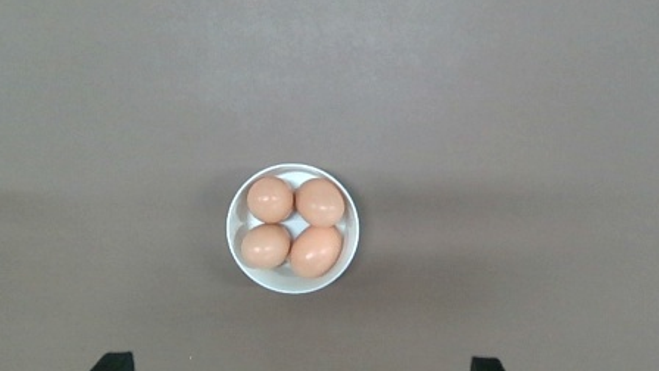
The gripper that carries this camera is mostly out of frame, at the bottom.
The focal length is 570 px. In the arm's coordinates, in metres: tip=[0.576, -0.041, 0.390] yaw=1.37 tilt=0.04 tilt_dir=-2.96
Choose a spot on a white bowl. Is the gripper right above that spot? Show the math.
White bowl: pixel (280, 280)
Spot straight below the gripper: (334, 196)
Gap right in the image ≈ -0.052 m
Gap up in the image ≈ -0.080 m
Image right, in the arm's axes = (cos(yaw), sin(yaw)) = (cos(1.37), sin(1.37)) = (0.199, 0.980)
Image up, in the arm's axes = (-sin(yaw), cos(yaw)) = (-0.980, 0.199)
Move = gap right × image right + gap up × image up = -0.052 × (0.199, 0.980) + (-0.080) × (-0.980, 0.199) = (0.068, -0.067) m
New position = tip + move = (0.576, -0.041) + (0.068, -0.067) = (0.644, -0.108) m
Distance to move = √(0.068² + (-0.067)²) = 0.095 m
Lined up (within 0.02 m)? 0.095 ≥ 0.02, so no
